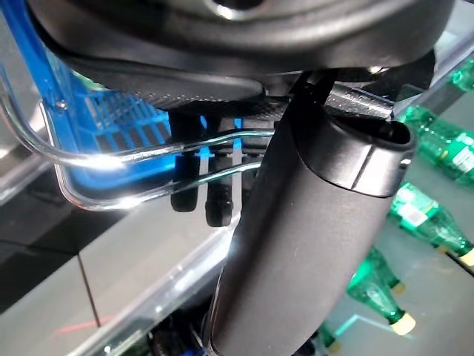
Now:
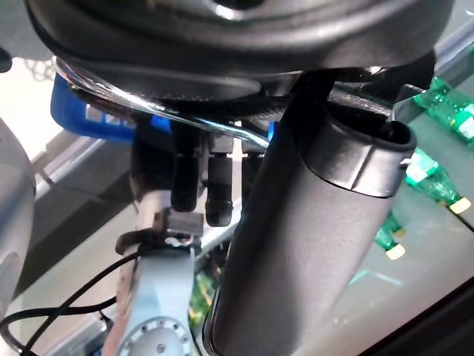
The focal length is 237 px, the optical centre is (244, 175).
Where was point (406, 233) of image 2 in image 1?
[406, 287]
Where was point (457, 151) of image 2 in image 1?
[447, 189]
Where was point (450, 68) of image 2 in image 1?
[433, 96]
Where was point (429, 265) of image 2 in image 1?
[437, 330]
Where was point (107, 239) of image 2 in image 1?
[38, 304]
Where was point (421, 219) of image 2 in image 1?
[420, 269]
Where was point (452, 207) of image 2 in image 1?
[462, 258]
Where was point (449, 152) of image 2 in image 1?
[439, 190]
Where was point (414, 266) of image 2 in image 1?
[420, 332]
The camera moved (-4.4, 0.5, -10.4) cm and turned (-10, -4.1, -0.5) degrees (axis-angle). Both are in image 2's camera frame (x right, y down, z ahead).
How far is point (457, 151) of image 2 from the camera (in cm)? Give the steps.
Same point in image 1: (447, 189)
Lens distortion: small
Corrected for the turn = (447, 189) rotated by (10, 4.1, 0.5) degrees = (479, 149)
Disparity in x = 479 − 457 = 22 px
Pixels from centre = 479 − 244 = 235 px
Depth = (focal length × move right − pixels from centre × move ahead) ÷ disparity = (237 × (-4.4) − 235 × (-10.4)) ÷ 22 = (-1042.8 − (-2444)) ÷ 22 = 1401.2 ÷ 22 = 63.7 cm
